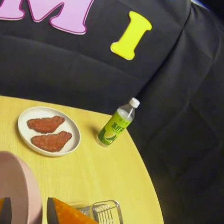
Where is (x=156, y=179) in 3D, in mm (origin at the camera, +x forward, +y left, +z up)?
(978, -337, -465)

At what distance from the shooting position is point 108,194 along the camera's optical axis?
0.409 meters

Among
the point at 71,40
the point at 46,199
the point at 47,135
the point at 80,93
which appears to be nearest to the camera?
the point at 46,199

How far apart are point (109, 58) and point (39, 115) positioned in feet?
1.432

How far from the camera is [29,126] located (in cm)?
42.0

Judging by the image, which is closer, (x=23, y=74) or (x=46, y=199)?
(x=46, y=199)

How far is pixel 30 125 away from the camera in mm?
420

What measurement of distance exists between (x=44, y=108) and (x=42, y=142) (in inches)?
6.16

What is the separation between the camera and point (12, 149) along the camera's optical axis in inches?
13.28

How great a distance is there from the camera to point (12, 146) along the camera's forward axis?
34.2cm

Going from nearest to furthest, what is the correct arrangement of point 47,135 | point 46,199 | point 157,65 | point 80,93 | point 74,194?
point 46,199 < point 74,194 < point 47,135 < point 80,93 < point 157,65

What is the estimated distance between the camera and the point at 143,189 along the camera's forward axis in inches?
20.25

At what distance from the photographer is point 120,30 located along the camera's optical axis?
0.635 meters

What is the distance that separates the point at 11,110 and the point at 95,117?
1.140 feet

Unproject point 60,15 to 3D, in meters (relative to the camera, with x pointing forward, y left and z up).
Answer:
(0.462, 0.121, 0.391)

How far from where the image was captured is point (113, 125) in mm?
522

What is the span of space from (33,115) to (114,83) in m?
0.488

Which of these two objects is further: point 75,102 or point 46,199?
point 75,102

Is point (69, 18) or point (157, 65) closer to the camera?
point (69, 18)

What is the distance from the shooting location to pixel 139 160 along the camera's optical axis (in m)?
0.631

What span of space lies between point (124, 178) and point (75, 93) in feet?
1.526

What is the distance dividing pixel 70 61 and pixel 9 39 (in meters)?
0.255

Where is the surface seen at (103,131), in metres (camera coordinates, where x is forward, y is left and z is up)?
(0.550, 0.030, -0.074)
